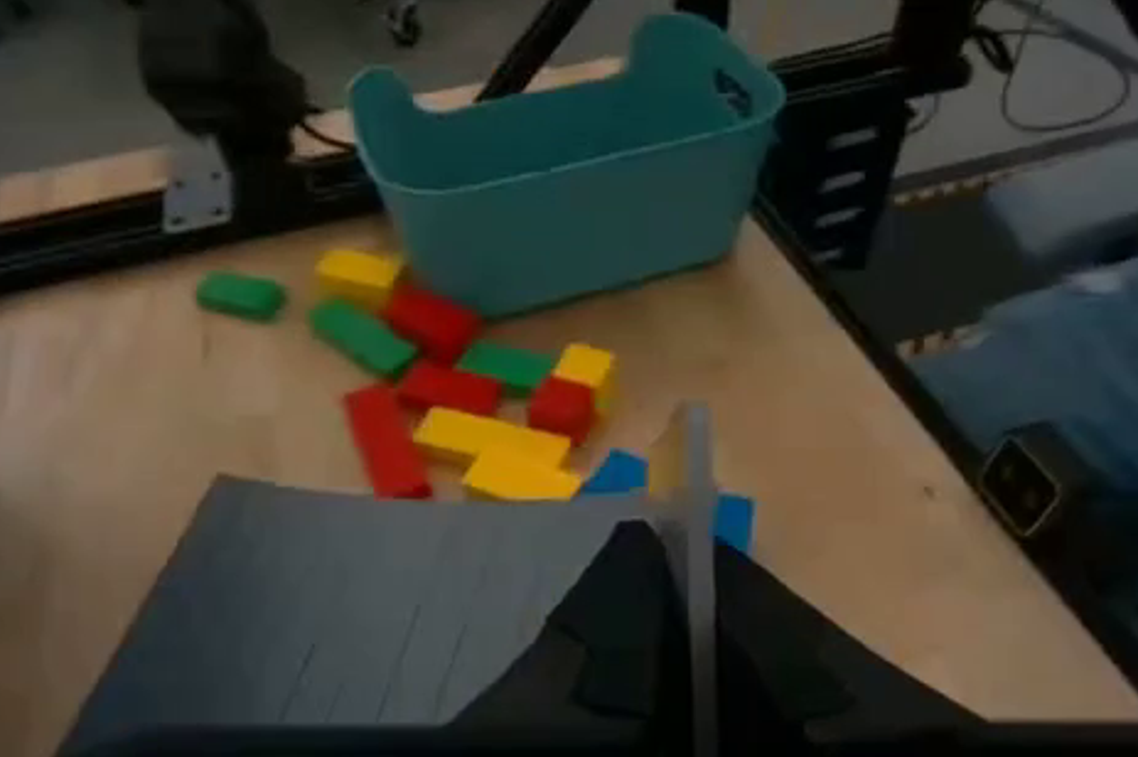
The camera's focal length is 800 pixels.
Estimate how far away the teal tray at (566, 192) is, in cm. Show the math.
True span: about 25.0 cm
Edge pixels: (385, 201), (769, 129)
Apparent span = sqrt((769 - 385)^2 + (201 - 129)^2) = 391 px
Depth = focal length * true span / apparent span = 800 * 25.0 / 391 = 51.2 cm
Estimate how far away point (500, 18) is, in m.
2.787
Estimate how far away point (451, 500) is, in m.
0.462
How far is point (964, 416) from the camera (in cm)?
50.6
